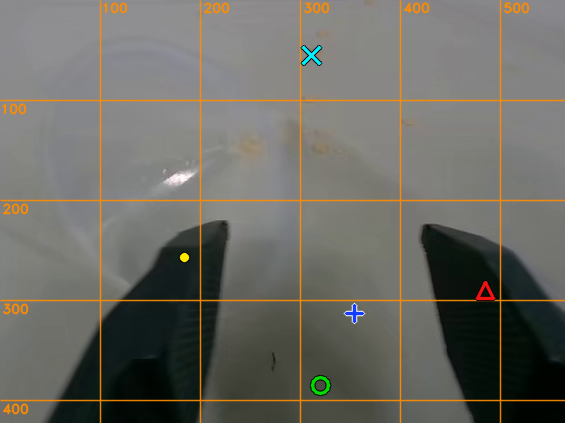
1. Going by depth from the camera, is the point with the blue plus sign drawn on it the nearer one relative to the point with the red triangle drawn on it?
No.
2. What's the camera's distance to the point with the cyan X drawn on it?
I'd say 194mm.
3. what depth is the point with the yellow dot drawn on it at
Approximately 76mm.
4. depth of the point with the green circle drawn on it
The point with the green circle drawn on it sits about 95mm away.
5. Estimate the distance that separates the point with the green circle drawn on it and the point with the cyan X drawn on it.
My estimate is 152mm.
